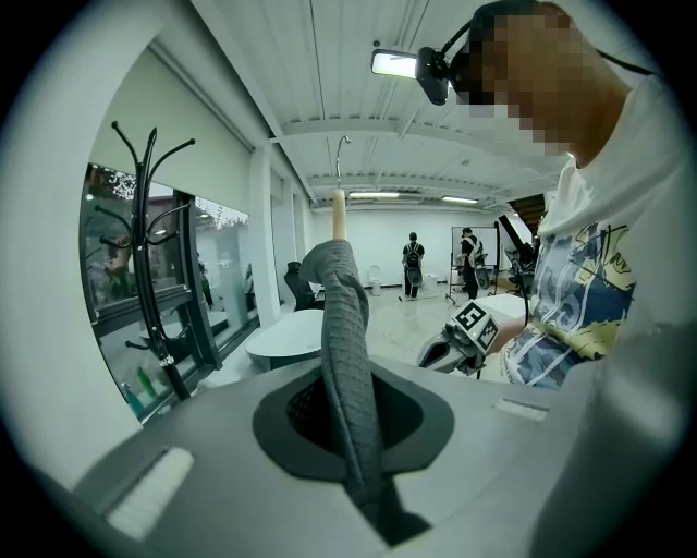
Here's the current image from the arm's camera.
Next: the point at (288,271) or the point at (427,243), which is closer to the camera?
A. the point at (288,271)
B. the point at (427,243)
=> A
So how far away from us is the point at (393,352) in this picture?
A. 1.89 meters
B. 2.69 meters
=> A
Compute the norm of the vector from the point at (210,208) to the point at (453,269).
A. 14.64 meters
B. 2.38 meters
C. 4.36 meters
D. 7.99 meters
=> C
The point at (210,208) — depth?
A. 1.08 meters
B. 1.97 meters
C. 3.59 meters
=> A
Which of the point at (355,137) and the point at (322,161) is at the front, depth-wise?
A. the point at (355,137)
B. the point at (322,161)
=> A
Depth to the point at (453,269), please.
A. 3.48 meters
B. 4.91 meters
=> A
Estimate the true distance between the point at (427,243) and the point at (393,352).
A. 7.80 meters
B. 3.81 meters
=> B
